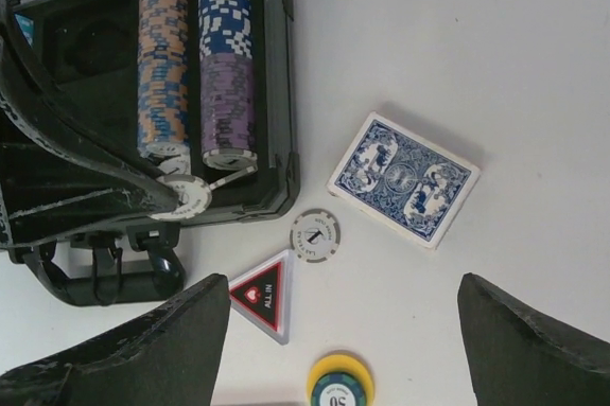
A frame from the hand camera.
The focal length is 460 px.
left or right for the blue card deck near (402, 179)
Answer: right
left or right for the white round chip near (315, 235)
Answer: left
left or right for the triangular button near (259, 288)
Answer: left
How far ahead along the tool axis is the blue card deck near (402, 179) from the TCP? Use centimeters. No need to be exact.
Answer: 15 cm
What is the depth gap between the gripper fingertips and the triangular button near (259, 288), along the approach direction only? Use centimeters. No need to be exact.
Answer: 10 cm
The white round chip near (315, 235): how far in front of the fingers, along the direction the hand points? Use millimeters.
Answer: 135 mm
